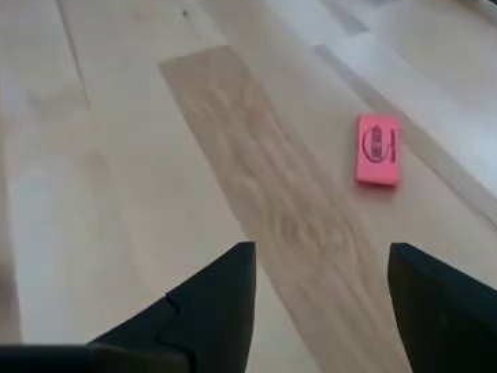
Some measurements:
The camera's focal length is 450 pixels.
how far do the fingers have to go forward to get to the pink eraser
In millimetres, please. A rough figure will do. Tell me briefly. 92 millimetres more.
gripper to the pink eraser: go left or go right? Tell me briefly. right
